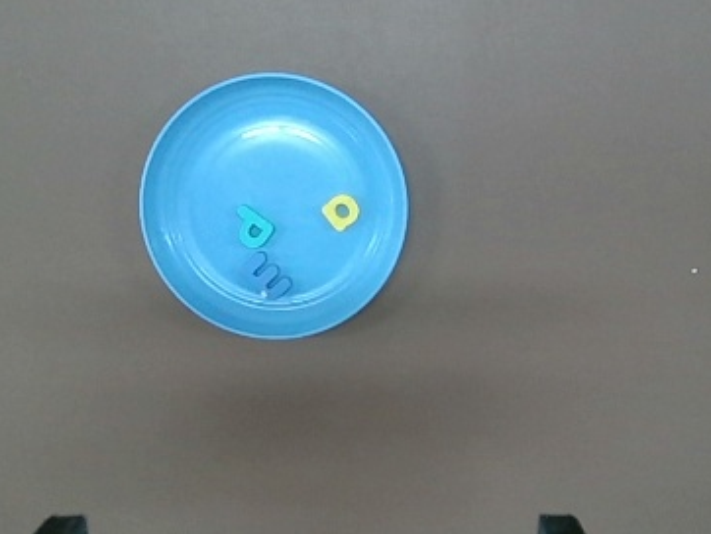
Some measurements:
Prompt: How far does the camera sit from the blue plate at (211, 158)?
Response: 0.568 m

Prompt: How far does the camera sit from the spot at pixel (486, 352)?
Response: 0.608 m

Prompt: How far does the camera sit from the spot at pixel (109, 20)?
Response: 0.556 m

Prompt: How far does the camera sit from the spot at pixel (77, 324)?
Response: 0.601 m

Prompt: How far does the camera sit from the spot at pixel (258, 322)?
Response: 0.582 m

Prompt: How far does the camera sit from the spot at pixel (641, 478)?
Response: 0.630 m

